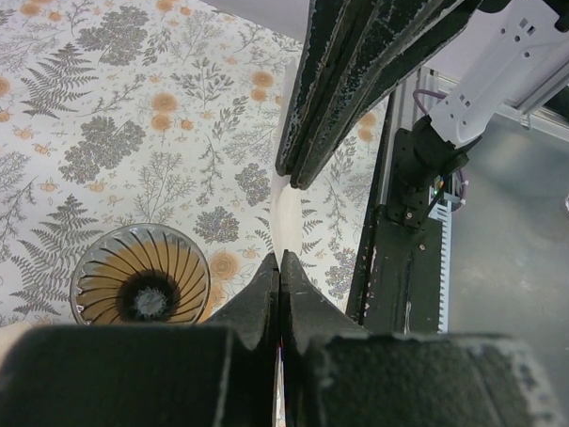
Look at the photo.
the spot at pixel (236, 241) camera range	515mm
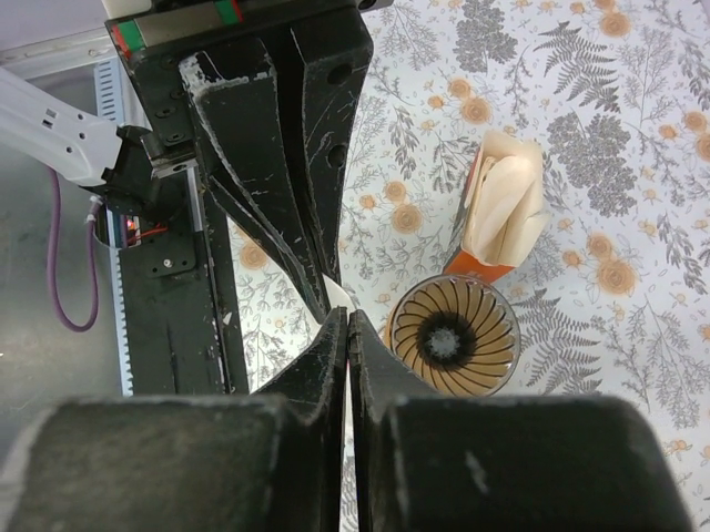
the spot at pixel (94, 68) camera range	648mm
